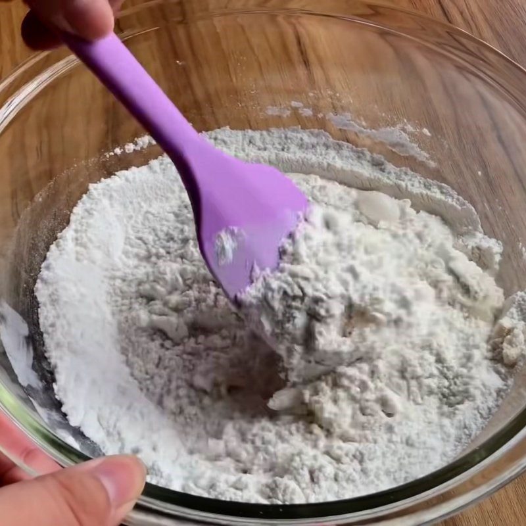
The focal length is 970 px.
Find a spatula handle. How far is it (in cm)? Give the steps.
Pixel: (135, 91)
Edges: (70, 34), (188, 146)
Apparent size = sqrt((188 - 70)^2 + (146 - 34)^2) = 163 px
Physical size ≈ 6.0 cm
Depth = focal length * physical size / apparent size = 970 * 6.0 / 163 = 35.7 cm
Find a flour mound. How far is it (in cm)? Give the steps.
Pixel: (225, 373)
Edges: (41, 327), (521, 333)
Apparent size = sqrt((521 - 41)^2 + (333 - 327)^2) = 480 px
Physical size ≈ 18.7 cm
Depth = focal length * physical size / apparent size = 970 * 18.7 / 480 = 37.8 cm
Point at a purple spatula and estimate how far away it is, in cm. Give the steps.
Pixel: (205, 173)
Edges: (71, 35), (276, 264)
Apparent size = sqrt((276 - 71)^2 + (264 - 35)^2) = 307 px
Physical size ≈ 11.5 cm
Depth = focal length * physical size / apparent size = 970 * 11.5 / 307 = 36.3 cm
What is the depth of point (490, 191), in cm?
42.0
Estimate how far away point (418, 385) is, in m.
0.369
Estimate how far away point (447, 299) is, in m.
0.387
